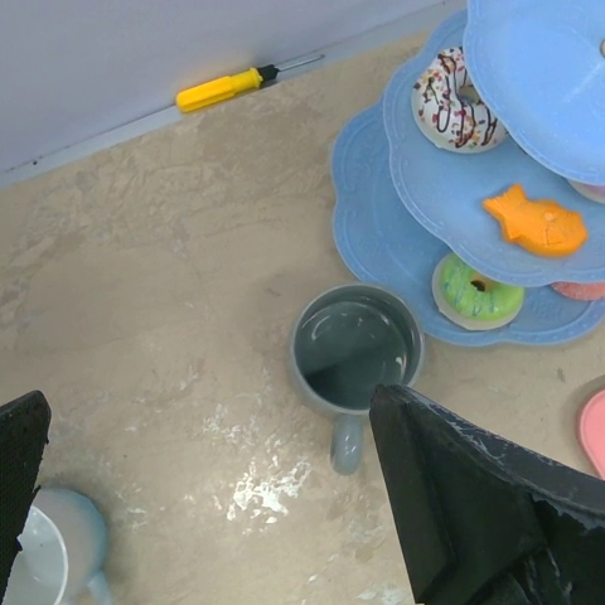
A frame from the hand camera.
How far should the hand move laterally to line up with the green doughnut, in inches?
7 inches to the right
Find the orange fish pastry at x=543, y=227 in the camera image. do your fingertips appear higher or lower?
lower
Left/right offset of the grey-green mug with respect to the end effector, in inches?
4 inches to the right
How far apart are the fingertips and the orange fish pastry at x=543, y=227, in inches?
11 inches
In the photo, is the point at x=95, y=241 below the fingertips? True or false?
false
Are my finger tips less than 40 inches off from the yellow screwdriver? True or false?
true
